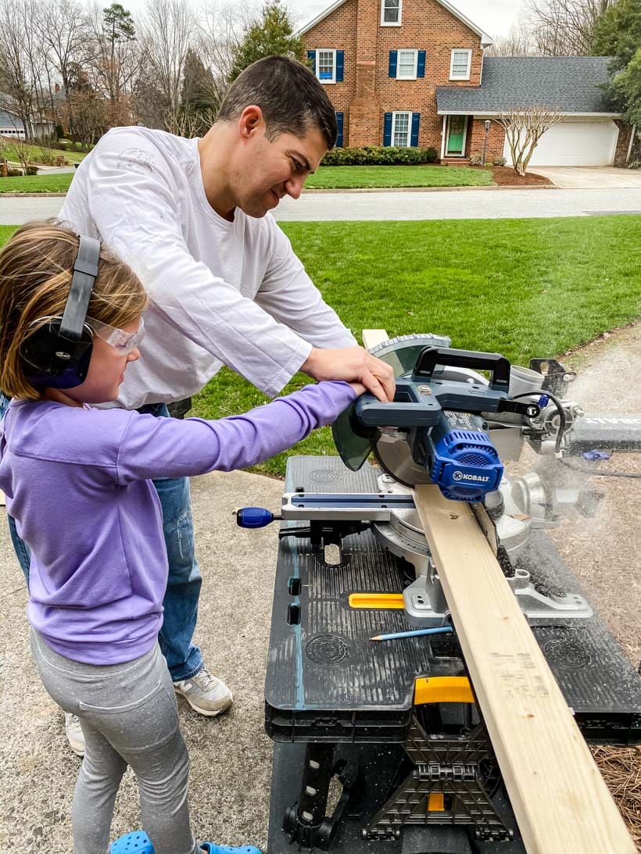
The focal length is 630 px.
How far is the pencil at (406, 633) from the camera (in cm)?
148.3
